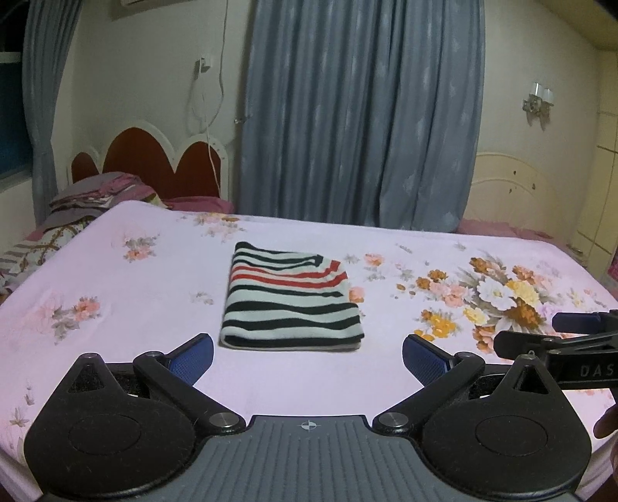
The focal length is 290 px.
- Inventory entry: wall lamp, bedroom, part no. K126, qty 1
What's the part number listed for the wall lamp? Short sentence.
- The wall lamp's part number is K126.
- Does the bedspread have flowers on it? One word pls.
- Yes
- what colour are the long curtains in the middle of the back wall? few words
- Grey-blue
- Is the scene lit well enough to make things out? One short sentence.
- Yes, the room is lit well enough to see things clearly.
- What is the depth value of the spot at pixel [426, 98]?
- Roughly 1.55 m from the viewpoint.
